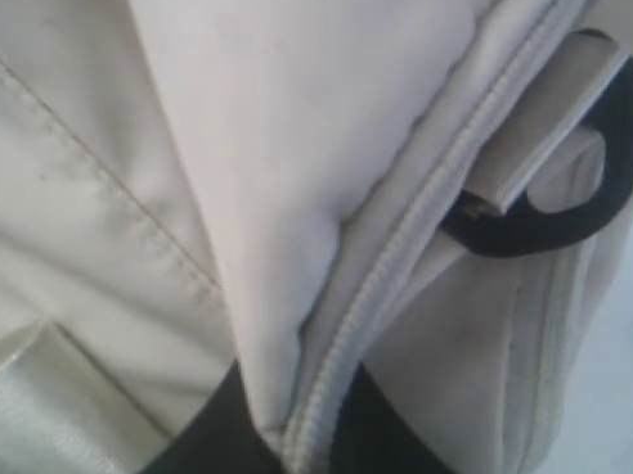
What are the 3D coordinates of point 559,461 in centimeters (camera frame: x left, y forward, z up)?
(-13.4, 36.4, -12.5)

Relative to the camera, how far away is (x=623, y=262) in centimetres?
35.6

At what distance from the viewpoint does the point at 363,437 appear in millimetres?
82

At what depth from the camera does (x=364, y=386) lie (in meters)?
0.098

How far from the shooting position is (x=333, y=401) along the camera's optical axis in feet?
0.298

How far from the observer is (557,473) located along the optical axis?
1.198 feet

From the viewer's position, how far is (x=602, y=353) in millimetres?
362

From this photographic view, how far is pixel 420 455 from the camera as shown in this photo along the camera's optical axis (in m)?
0.079

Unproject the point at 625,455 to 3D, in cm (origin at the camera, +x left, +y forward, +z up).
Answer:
(-17.8, 38.0, -12.6)

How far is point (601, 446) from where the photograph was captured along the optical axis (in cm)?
37.3

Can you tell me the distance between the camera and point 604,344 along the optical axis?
1.186 feet
